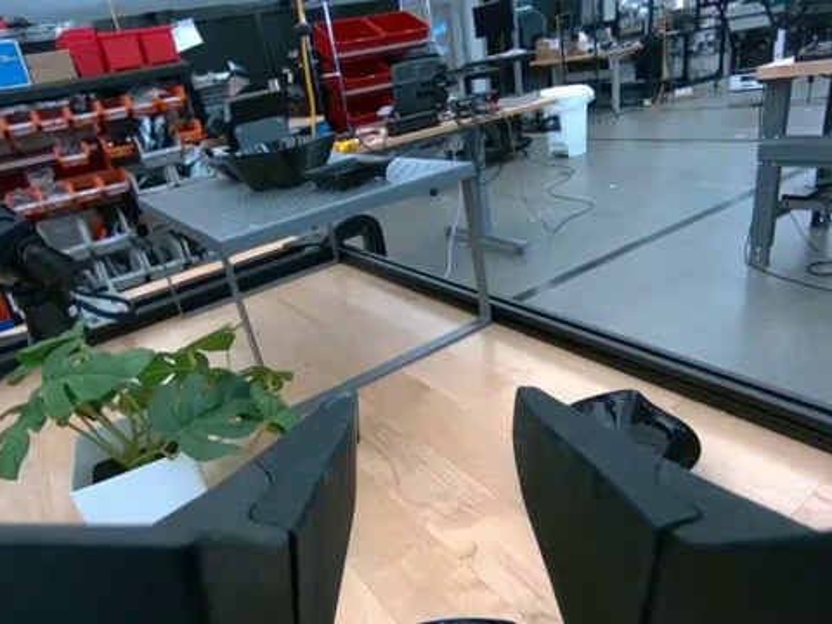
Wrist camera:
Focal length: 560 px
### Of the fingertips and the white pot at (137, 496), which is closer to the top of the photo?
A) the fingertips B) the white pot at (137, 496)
A)

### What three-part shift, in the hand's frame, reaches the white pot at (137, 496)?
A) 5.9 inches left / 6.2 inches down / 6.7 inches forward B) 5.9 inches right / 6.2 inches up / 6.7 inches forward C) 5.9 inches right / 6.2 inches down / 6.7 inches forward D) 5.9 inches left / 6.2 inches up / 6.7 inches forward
A)

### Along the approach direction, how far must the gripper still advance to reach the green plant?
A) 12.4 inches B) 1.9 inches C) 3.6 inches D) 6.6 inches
D)

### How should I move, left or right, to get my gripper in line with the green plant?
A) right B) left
B)

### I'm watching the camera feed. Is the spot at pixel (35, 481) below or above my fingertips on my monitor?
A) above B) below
B)

